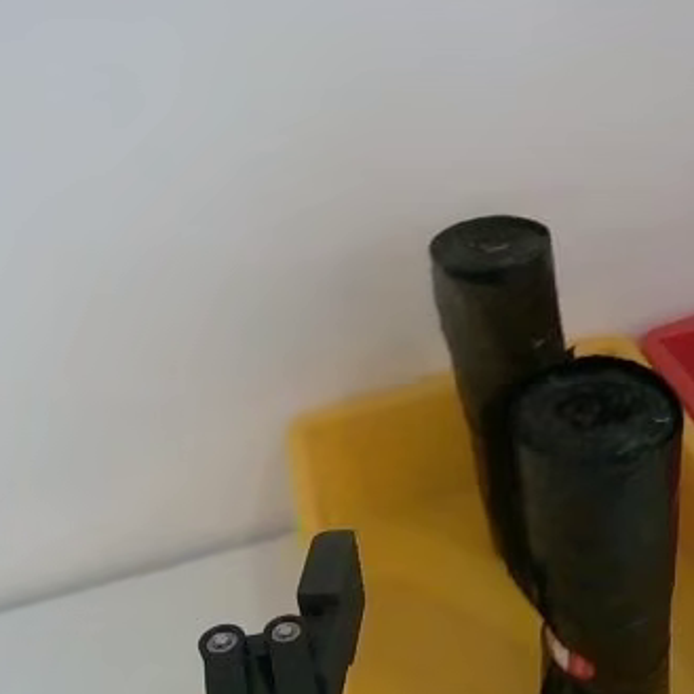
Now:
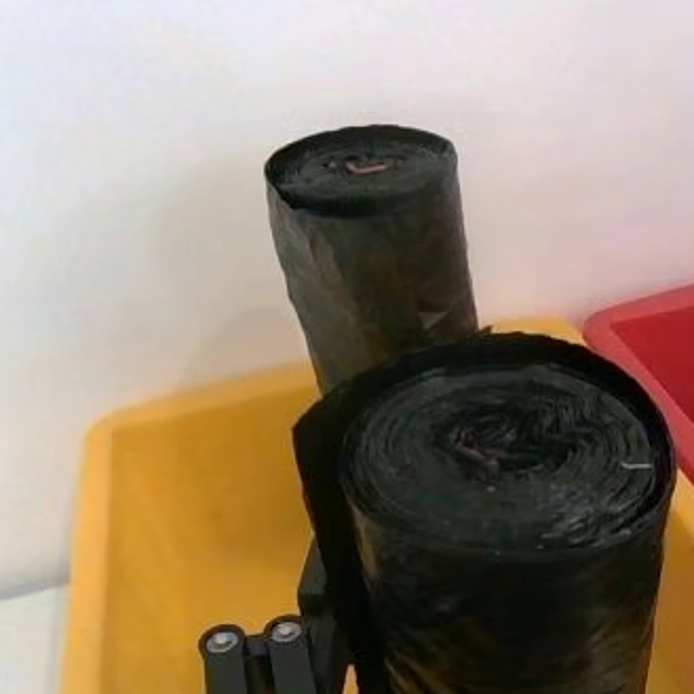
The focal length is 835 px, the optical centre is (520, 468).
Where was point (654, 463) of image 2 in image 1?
[672, 418]
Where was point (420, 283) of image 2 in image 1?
[531, 321]
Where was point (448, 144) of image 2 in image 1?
[545, 228]
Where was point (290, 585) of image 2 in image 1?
[426, 539]
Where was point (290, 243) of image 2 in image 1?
[447, 297]
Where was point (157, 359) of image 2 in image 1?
[331, 376]
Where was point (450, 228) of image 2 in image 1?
[549, 285]
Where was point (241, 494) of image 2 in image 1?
[389, 473]
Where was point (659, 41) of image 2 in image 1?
[690, 131]
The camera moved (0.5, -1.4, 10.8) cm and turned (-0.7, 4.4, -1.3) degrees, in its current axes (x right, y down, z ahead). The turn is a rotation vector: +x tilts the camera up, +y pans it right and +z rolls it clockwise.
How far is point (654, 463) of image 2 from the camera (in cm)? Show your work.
In image 1: (672, 418)
Lens distortion: small
With the camera's turn undone = (672, 418) rotated by (0.7, -4.4, 1.3) degrees = (608, 411)
Parallax in y = 411 - 463 = -52 px
Pixels from centre = 411 - 468 = -57 px
Depth = (focal length · move down - pixels from centre · move ahead) / parallax = (835 · (-1.4) - (-57) · 10.8) / (-52) = (-1169 - (-615.6)) / (-52) = -553.4 / (-52) = 10.6 cm
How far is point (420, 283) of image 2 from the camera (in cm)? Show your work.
In image 1: (531, 321)
Lens distortion: small
With the camera's turn undone = (531, 321) rotated by (0.7, -4.4, 1.3) degrees = (470, 310)
Parallax in x = 470 - 420 = 50 px
Pixels from centre = 470 - 520 = -50 px
Depth = (focal length · move right - pixels from centre · move ahead) / parallax = (835 · 0.5 - (-50) · 10.8) / 50 = (417.5 - (-540)) / 50 = 957.5 / 50 = 19.1 cm
